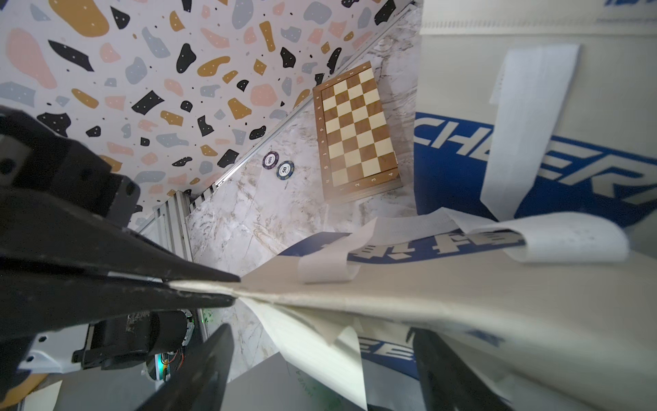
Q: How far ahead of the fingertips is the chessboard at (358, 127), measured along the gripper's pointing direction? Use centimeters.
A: ~33.4 cm
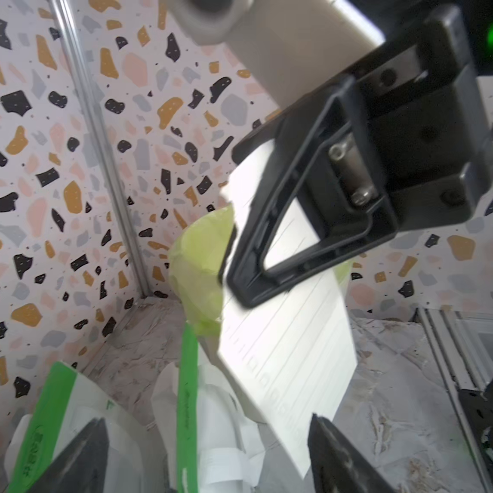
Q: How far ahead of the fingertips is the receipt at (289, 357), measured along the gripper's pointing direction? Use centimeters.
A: ~3.5 cm
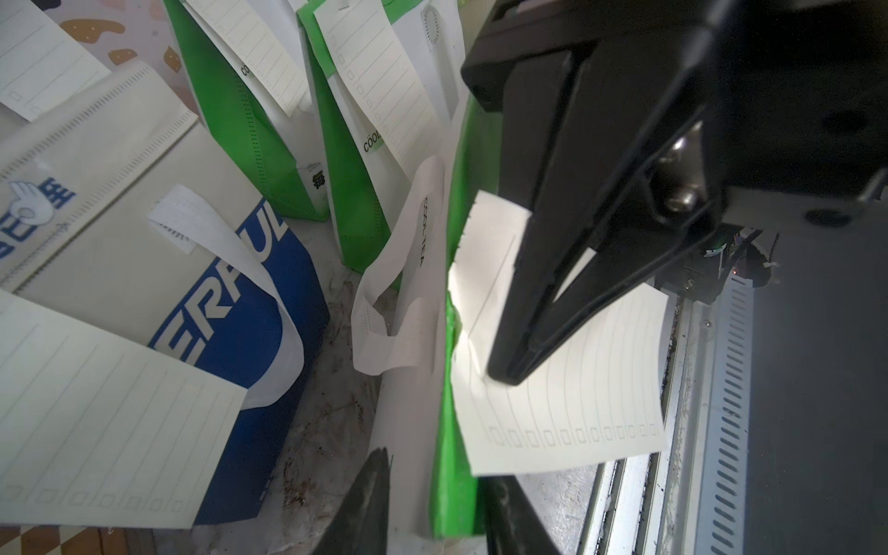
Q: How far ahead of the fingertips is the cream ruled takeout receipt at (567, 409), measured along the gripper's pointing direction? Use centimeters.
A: ~1.4 cm
